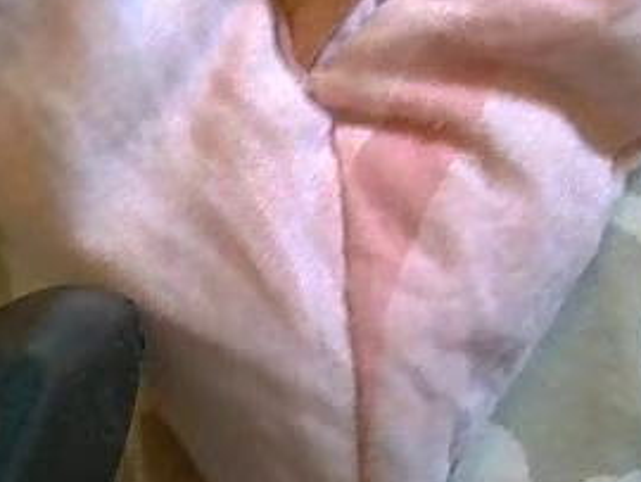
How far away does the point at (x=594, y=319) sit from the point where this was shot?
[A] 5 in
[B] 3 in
[A] 5 in
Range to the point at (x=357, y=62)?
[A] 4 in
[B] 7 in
[A] 4 in
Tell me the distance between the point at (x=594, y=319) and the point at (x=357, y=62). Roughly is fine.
2 in
